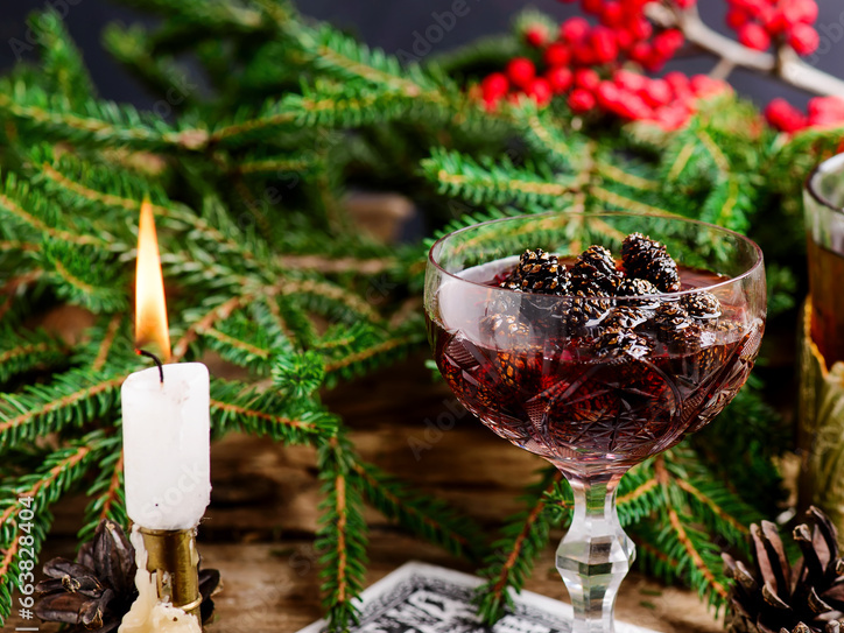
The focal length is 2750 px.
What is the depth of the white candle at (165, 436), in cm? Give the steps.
Endpoints: (164, 364), (170, 530)
True size ≈ 4.6 cm
Apparent size = √((170 - 164)² + (530 - 364)²) = 166 px
Depth = focal length · true size / apparent size = 2750 · 4.6 / 166 = 76.2 cm
